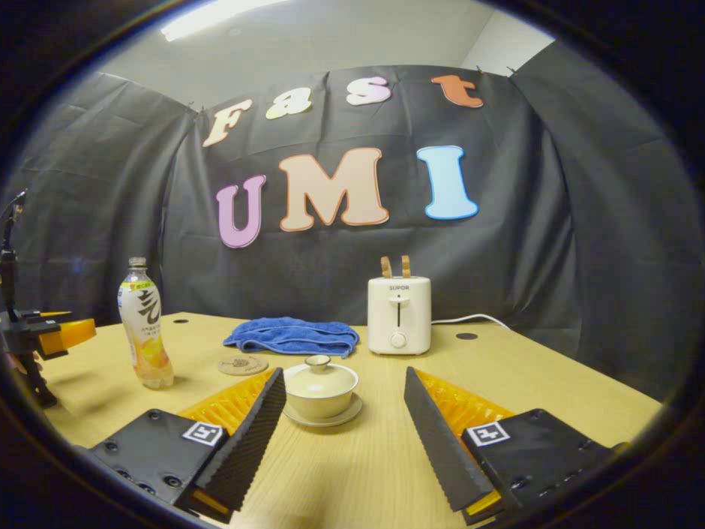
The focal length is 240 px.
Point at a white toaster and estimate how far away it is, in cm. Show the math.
Position in the image: (398, 295)
Edges: (367, 315), (430, 316)
Size in the image = sqrt((430 - 367)^2 + (316 - 315)^2) = 63 px
True size: about 12.5 cm
Depth = focal length * true size / size in the image = 240 * 12.5 / 63 = 47.6 cm
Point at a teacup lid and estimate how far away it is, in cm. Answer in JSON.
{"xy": [322, 380], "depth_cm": 22.4}
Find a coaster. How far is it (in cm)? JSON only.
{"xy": [241, 365], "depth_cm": 37.8}
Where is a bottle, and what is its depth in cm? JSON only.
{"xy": [155, 368], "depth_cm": 23.1}
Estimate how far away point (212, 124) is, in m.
0.924
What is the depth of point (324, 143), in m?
0.803
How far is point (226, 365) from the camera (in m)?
0.370
